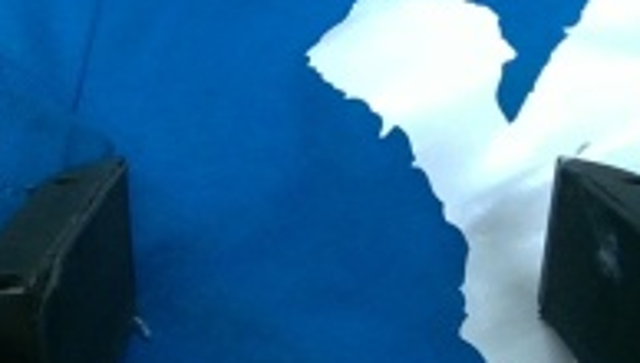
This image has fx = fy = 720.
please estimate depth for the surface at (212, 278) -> I'd say 10.7 cm.
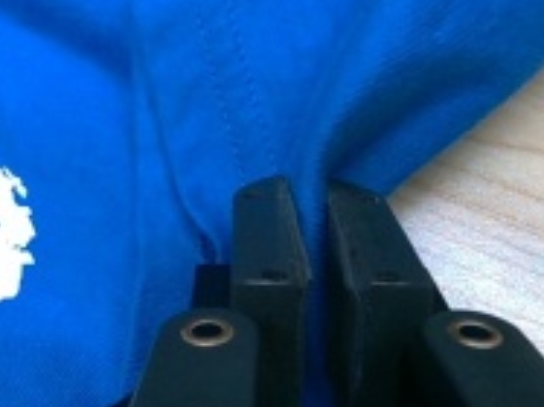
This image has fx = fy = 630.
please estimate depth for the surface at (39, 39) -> I'd say 13.5 cm.
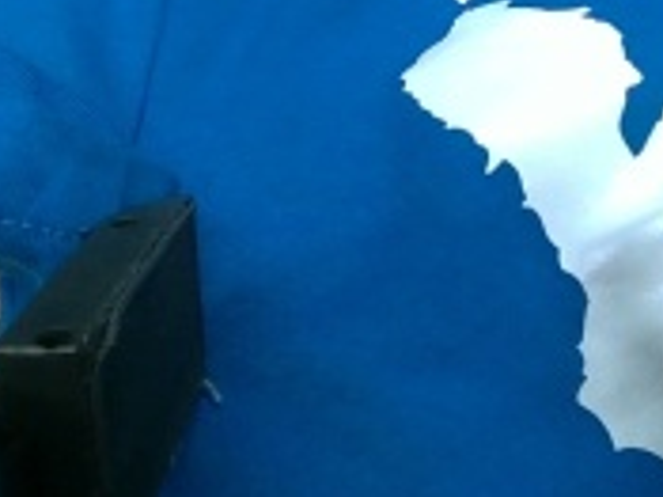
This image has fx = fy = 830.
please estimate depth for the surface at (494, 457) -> I'd say 10.1 cm.
